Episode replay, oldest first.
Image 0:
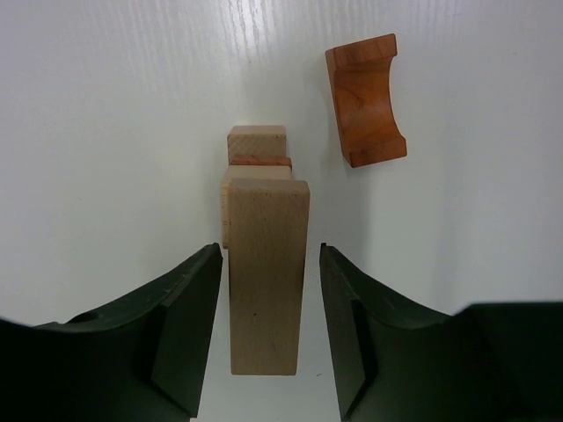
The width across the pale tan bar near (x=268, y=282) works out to 1 inch.
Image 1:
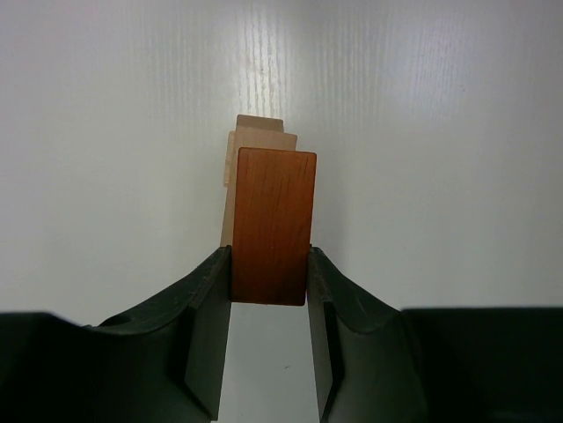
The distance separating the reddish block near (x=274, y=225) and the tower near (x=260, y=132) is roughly 2 inches.
